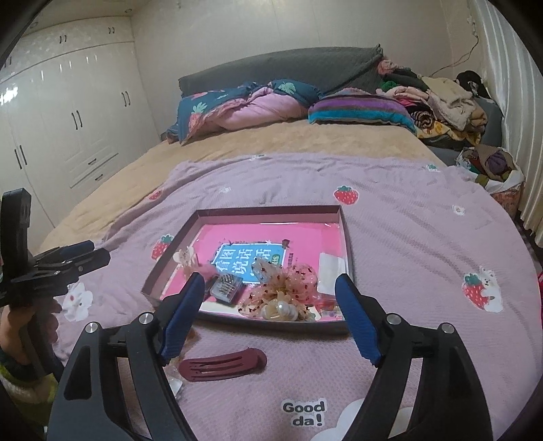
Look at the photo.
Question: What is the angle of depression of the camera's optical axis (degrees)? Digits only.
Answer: 36

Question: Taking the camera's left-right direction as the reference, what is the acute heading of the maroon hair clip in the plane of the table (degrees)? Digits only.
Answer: 13

